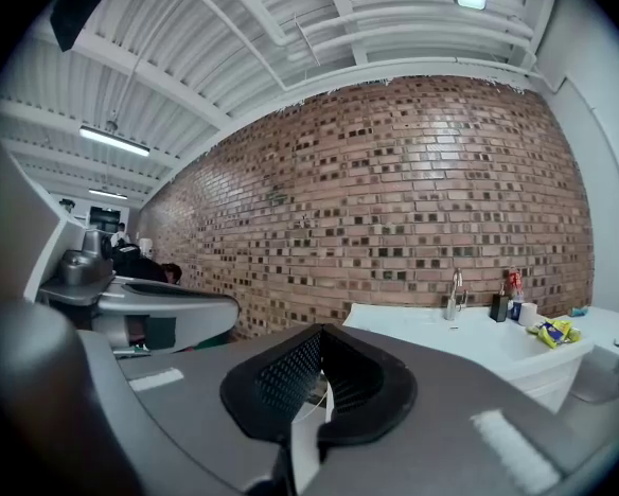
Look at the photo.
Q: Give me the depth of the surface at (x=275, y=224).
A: 1134mm
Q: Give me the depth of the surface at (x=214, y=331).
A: 95mm
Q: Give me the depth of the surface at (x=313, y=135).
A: 1054mm
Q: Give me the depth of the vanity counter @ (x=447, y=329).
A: 514mm
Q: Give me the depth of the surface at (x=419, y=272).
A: 704mm
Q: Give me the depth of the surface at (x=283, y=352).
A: 73mm
